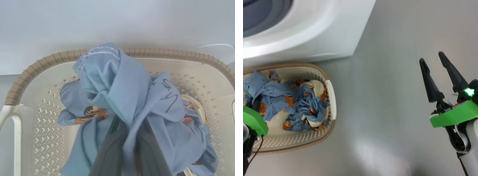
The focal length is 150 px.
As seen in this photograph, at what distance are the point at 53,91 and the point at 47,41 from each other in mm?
72

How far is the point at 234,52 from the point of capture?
9.08 inches

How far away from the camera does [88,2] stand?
0.343 feet

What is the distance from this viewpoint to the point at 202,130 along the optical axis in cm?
19.2

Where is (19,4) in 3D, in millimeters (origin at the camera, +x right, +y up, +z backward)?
(-66, 56, -102)

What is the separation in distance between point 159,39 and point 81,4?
0.10 m

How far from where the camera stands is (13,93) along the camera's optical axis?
0.496ft

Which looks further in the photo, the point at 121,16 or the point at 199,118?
the point at 199,118

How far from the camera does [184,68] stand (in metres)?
0.20

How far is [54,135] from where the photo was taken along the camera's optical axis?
23.1cm

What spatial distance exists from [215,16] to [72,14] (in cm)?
12.9

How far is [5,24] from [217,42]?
0.24 meters

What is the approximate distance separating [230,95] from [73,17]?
212 millimetres

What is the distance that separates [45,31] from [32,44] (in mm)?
30

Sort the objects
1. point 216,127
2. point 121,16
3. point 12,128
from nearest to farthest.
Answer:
point 121,16 → point 12,128 → point 216,127

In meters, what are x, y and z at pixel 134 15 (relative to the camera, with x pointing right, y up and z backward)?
(0.014, 0.061, -0.121)

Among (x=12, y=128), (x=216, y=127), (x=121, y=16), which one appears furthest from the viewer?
(x=216, y=127)

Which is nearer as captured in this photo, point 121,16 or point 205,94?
point 121,16

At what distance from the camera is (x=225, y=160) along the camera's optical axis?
19.4 centimetres

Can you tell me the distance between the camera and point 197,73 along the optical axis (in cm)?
20.1

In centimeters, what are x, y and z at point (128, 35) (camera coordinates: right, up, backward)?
(1.1, 5.5, -15.2)

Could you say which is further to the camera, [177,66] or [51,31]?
[177,66]

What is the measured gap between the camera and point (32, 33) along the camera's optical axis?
136mm
